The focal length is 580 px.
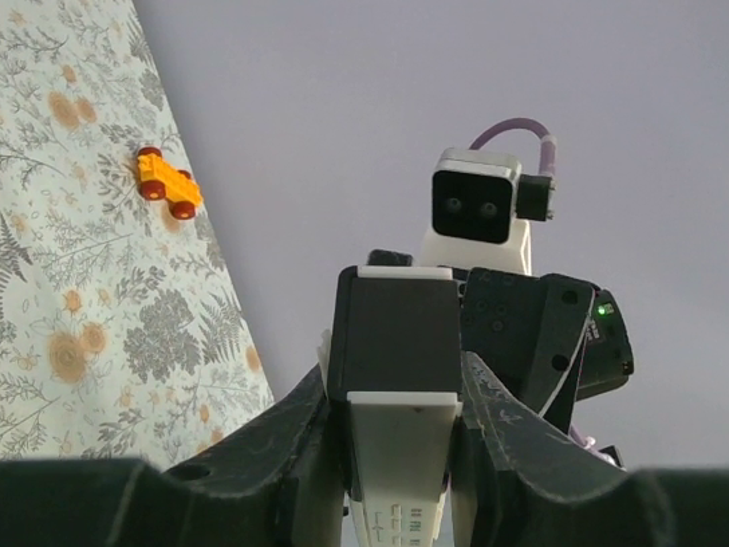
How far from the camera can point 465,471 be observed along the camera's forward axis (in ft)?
0.328

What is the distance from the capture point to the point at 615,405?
830 millimetres

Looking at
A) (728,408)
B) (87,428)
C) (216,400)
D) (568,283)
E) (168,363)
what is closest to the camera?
(568,283)

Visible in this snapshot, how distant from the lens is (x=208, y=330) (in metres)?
0.770

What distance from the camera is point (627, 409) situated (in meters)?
0.828

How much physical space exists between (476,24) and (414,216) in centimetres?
27.7

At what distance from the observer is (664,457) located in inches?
32.78

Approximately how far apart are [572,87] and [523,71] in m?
0.072

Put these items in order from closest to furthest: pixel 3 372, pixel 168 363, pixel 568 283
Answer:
pixel 568 283, pixel 3 372, pixel 168 363

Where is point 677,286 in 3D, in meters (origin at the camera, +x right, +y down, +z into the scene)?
(0.450, 0.018, 0.788)

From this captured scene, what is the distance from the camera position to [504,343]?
266 millimetres

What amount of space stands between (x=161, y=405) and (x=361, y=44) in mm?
545

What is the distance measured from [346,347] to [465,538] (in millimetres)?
40

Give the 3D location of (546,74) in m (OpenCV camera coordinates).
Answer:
(0.252, -0.275, 0.783)

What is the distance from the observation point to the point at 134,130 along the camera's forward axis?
2.453 ft

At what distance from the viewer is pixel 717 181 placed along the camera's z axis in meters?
0.757

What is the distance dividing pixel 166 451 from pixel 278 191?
413 mm

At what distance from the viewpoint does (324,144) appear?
854mm

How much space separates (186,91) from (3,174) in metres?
0.407

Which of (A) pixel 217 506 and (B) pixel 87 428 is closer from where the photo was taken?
(A) pixel 217 506

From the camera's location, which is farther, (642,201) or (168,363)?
(642,201)

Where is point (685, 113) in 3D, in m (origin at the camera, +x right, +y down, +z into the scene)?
(0.439, -0.219, 0.753)

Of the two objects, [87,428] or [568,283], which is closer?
[568,283]
